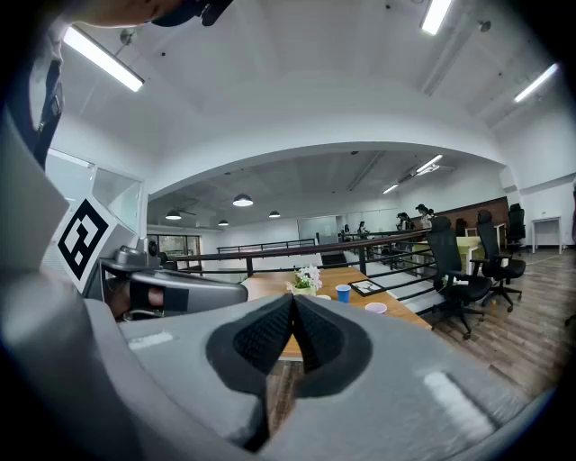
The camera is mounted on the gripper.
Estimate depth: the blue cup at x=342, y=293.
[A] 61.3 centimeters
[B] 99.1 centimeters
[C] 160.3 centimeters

A

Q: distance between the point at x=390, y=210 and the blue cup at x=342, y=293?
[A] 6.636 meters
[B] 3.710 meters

A

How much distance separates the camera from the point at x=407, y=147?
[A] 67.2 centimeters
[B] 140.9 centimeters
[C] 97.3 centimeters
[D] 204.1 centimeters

B

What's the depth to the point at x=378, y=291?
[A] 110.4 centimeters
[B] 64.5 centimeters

B

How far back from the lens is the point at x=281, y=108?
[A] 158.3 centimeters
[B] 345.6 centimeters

A

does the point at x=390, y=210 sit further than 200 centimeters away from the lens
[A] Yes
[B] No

A

